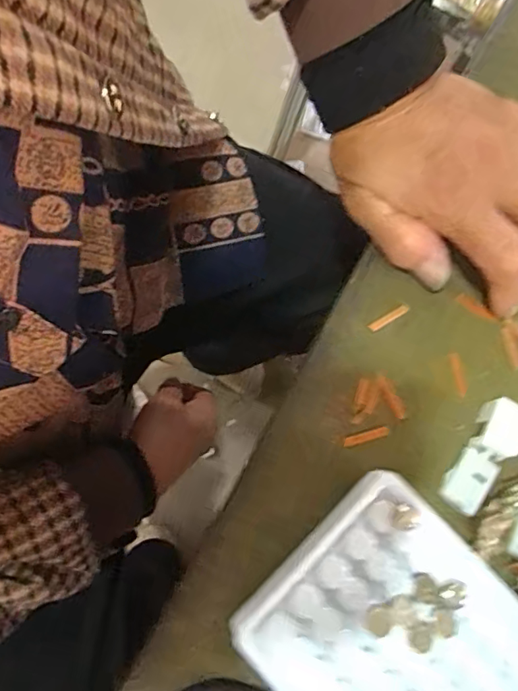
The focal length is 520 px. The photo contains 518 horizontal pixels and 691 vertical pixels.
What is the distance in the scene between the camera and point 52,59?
0.180 meters

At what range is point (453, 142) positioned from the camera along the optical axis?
0.253 meters

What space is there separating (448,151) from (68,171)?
173 mm

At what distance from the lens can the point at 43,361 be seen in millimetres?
238

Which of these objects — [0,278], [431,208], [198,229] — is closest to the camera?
[0,278]

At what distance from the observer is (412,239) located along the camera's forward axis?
0.848 feet

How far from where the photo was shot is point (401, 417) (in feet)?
0.843

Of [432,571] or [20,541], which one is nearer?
[432,571]

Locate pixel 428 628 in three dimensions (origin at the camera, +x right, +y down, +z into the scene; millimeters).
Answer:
(69, 115, 215)

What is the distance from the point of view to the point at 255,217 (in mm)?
421

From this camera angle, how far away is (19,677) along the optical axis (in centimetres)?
41.3

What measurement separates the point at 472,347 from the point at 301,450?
0.101 meters

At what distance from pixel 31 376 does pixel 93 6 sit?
0.529 feet

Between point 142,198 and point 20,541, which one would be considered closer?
point 20,541

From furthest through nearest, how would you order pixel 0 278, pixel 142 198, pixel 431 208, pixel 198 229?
pixel 198 229, pixel 142 198, pixel 431 208, pixel 0 278

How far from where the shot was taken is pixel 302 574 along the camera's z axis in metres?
0.219

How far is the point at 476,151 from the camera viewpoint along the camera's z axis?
250 millimetres

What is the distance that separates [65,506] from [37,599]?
0.059 metres

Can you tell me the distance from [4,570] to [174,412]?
0.167 metres

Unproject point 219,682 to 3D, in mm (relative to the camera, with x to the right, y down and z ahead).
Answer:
(-17, 144, 221)

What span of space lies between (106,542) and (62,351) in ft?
0.630

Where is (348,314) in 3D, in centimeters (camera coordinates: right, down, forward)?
(4.5, -1.6, 26.7)

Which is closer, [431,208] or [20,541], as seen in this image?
[431,208]
